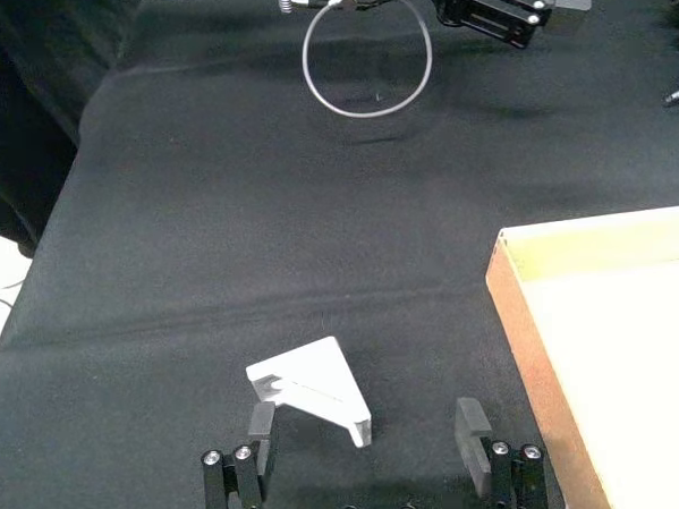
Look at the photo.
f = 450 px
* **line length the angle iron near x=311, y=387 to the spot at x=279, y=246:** 4.1 inches
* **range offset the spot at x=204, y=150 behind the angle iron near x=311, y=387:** 5.6 inches
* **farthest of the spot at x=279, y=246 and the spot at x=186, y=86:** the spot at x=186, y=86
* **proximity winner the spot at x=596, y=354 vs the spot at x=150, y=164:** the spot at x=596, y=354
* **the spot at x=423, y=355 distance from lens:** 8.6 inches
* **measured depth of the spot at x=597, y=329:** 8.7 inches
